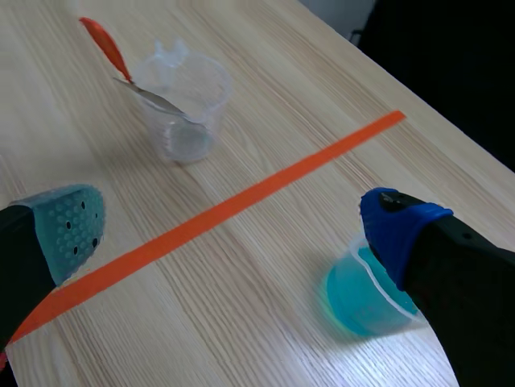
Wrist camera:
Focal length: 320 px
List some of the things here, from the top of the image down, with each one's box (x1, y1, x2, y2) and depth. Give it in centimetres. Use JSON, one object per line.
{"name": "clear plastic cup", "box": [134, 40, 231, 162], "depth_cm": 34.9}
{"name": "orange tape strip", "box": [12, 111, 405, 341], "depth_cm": 25.9}
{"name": "clear plastic cup", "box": [326, 235, 426, 335], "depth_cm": 24.1}

